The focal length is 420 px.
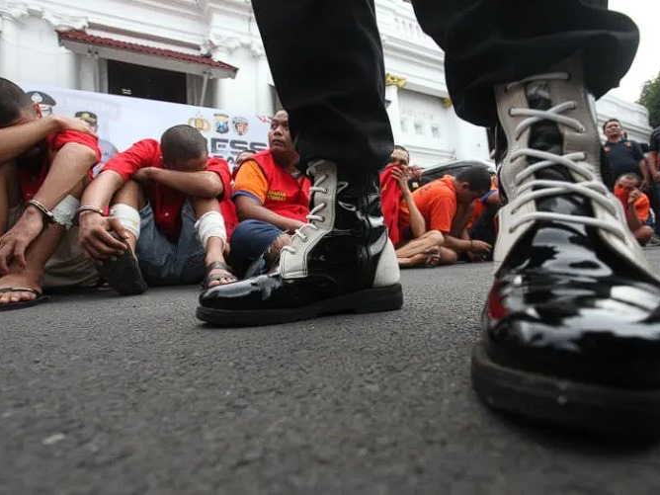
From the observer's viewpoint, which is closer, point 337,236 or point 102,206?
point 337,236

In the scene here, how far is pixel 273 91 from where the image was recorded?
5.39 metres

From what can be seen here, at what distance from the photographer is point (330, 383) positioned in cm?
29

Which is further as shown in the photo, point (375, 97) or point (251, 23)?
point (251, 23)

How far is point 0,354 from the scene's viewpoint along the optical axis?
429 millimetres

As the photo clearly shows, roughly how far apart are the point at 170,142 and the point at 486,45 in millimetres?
1245

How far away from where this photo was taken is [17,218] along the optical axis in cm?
121

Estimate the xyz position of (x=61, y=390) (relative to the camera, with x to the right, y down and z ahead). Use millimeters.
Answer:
(-186, 99, 294)

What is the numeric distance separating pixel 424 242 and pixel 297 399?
1953 mm

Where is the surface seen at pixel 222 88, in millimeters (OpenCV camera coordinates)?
(-1293, -1920, 5098)

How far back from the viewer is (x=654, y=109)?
13245 mm

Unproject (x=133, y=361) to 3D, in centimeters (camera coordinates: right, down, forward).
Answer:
(-18, 10, 38)

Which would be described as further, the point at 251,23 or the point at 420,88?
the point at 420,88

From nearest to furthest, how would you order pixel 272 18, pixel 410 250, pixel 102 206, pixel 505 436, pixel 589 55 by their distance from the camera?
pixel 505 436, pixel 589 55, pixel 272 18, pixel 102 206, pixel 410 250

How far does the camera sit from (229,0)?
5.27 meters

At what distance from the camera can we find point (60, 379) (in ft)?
1.06

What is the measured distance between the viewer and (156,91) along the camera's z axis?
208 inches

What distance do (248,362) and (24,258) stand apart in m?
0.97

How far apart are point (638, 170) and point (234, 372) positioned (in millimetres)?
4365

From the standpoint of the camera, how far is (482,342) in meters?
0.26

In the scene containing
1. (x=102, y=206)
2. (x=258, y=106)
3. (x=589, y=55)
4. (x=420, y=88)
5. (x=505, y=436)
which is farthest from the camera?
(x=420, y=88)

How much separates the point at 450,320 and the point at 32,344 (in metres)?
0.49

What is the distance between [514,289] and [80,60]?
5378 mm
